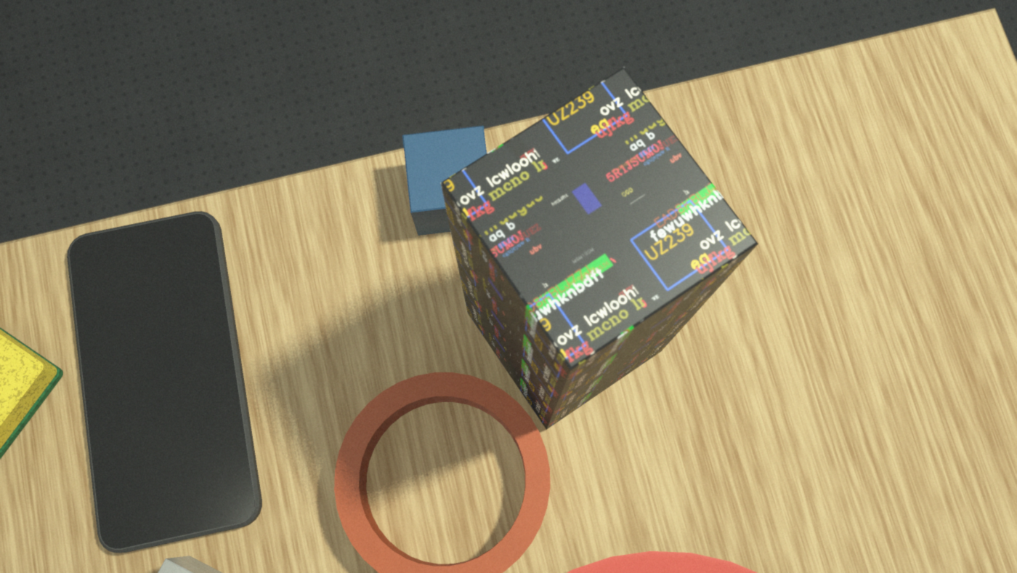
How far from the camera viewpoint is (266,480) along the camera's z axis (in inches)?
18.22

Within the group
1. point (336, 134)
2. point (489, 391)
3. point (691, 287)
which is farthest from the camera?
point (336, 134)

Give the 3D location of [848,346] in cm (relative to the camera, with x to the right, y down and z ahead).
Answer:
(16.8, 3.0, 47.8)

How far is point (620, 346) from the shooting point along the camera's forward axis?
312mm

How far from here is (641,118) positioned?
298 millimetres

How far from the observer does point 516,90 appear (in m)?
1.266

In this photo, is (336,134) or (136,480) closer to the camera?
(136,480)

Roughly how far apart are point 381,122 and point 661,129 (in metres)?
0.995

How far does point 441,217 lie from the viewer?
467 millimetres

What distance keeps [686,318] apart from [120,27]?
113.6 centimetres

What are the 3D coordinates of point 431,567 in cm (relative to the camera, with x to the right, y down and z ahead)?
(-3.4, 12.5, 43.0)

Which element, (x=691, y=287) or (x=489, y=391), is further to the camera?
(x=489, y=391)

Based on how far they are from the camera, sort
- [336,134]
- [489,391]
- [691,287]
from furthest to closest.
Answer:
[336,134], [489,391], [691,287]

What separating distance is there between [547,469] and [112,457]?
20.6 centimetres

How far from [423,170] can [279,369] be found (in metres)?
0.121

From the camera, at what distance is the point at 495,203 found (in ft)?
0.957

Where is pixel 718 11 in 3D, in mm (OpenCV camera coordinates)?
(281, -366, 1292)

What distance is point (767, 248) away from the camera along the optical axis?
489 millimetres

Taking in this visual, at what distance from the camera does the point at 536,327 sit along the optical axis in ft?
0.957

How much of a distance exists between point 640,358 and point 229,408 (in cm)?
19.7

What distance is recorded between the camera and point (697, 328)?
0.480m

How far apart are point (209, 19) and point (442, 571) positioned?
1.054m

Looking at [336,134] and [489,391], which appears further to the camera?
[336,134]
